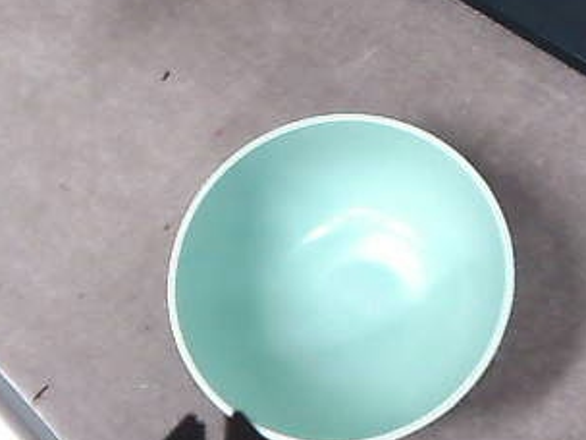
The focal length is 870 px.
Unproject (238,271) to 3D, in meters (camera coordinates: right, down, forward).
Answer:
(-0.022, 0.020, 0.343)

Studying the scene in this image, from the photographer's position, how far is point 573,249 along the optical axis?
341mm

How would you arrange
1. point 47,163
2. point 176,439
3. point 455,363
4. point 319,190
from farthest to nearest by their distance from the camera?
1. point 47,163
2. point 319,190
3. point 455,363
4. point 176,439

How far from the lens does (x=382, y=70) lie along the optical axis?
38.7 centimetres

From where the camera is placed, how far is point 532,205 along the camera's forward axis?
35.0 centimetres

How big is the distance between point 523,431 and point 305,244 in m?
0.108

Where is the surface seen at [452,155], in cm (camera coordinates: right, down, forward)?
(5.4, -2.2, 30.5)

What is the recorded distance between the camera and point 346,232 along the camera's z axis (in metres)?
0.356

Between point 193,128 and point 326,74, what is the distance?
0.214 ft

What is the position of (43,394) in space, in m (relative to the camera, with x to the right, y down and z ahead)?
(-0.109, 0.077, 0.372)

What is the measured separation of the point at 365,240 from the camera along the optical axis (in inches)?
14.01

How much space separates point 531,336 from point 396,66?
0.424 feet

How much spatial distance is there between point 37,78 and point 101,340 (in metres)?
0.145

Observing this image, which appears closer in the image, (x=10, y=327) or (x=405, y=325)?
(x=405, y=325)

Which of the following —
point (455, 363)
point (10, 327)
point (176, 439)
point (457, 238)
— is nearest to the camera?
point (176, 439)

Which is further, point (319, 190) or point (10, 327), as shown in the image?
point (10, 327)

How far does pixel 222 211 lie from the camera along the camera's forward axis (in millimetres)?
326

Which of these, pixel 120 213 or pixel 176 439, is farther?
pixel 120 213

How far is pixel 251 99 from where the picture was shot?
0.398 metres

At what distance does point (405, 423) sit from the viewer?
0.276 metres

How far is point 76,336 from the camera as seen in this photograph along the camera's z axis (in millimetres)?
378

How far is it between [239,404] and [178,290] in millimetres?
47

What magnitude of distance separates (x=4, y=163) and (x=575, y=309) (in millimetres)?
268
